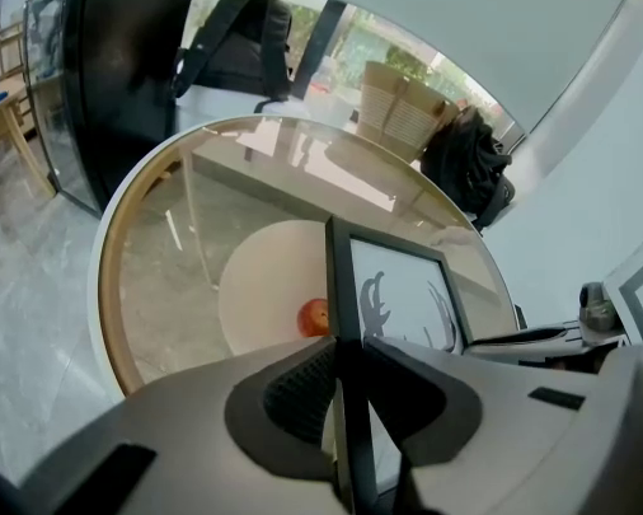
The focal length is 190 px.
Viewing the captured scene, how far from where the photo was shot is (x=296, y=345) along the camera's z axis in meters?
0.095

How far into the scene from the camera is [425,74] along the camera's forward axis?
0.595 meters

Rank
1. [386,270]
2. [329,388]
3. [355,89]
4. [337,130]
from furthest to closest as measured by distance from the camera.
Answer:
[355,89] > [337,130] > [386,270] > [329,388]

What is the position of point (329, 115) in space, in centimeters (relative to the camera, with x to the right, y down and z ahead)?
(1.5, -43.8, 50.0)

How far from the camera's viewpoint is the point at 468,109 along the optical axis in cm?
37.3

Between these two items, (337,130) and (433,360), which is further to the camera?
(337,130)

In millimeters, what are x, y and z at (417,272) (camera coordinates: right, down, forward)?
(78, 14, 145)

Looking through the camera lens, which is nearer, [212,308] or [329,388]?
[329,388]

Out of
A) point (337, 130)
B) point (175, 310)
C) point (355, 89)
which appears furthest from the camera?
point (355, 89)

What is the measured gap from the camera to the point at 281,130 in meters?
0.325

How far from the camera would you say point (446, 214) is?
1.342 ft

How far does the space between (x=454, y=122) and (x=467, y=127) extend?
7.2cm

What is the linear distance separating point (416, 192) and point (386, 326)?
0.435 meters

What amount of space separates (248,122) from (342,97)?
0.385m

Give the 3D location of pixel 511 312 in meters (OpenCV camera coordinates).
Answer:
(0.335, 0.108, 0.242)

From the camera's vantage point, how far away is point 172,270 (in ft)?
1.544

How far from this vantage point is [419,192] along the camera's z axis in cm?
43.7

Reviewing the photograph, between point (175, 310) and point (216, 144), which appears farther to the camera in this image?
point (175, 310)

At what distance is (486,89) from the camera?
367mm

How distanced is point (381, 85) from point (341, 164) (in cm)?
30.0

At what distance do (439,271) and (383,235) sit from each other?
0.218 feet

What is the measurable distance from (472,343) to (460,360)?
107mm

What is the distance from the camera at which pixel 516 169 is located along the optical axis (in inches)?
19.24
